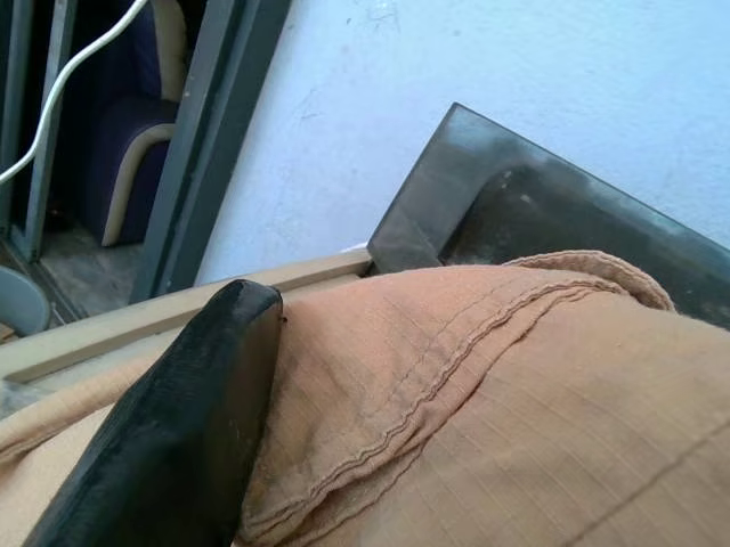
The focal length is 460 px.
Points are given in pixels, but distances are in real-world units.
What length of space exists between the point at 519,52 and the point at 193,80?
1.378 ft

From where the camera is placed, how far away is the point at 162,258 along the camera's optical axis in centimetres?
74.3

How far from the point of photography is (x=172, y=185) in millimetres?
687

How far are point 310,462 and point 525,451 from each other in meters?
0.033

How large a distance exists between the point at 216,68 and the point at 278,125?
0.346ft

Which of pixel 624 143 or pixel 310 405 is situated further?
pixel 624 143

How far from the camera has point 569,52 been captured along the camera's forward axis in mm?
433

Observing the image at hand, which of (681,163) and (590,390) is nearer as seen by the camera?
(590,390)

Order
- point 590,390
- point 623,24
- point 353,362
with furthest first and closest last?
point 623,24
point 353,362
point 590,390

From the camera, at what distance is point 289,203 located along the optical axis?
2.112 ft

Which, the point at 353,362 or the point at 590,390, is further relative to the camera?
the point at 353,362

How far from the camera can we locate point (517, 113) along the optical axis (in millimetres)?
468

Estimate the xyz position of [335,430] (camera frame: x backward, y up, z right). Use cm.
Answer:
(-7.7, -2.8, -0.5)

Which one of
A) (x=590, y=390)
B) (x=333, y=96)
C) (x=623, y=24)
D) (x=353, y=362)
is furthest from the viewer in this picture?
(x=333, y=96)

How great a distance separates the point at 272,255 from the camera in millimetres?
677

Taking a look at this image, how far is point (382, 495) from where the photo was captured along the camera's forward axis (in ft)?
0.226

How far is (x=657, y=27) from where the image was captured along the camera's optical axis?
392mm

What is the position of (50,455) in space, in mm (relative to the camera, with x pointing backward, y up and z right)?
(-89, -37, -61)

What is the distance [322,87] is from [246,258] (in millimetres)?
280

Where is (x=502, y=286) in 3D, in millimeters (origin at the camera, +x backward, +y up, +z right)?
(-86, -4, 26)

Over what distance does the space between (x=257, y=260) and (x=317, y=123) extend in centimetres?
22.8

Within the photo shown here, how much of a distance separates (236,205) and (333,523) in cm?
67.2

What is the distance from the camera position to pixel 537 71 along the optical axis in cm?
45.1
